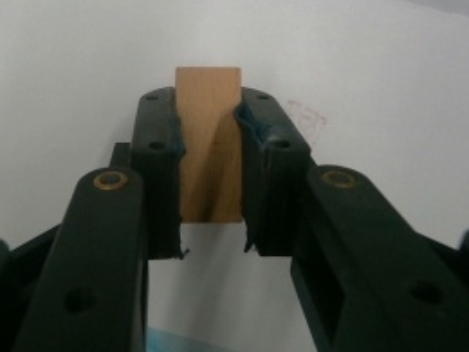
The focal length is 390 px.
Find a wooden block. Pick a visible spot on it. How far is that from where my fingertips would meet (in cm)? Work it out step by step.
Where the fingertips would meet: at (201, 131), depth ~ 10.8 cm
Wooden block: at (208, 87), depth ~ 9.9 cm
Ahead = object depth - fingertip depth = 9.9 - 10.8 = -0.9 cm
Right of the fingertips ~ 0.1 cm
Down from the fingertips ~ -1.1 cm
Total distance = sqrt(ahead**2 + right**2 + down**2) = sqrt((-0.9)**2 + 0.1**2 + (-1.1)**2) = 1.4 cm
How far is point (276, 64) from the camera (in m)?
0.113
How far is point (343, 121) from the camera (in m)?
0.112
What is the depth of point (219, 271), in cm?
11.0
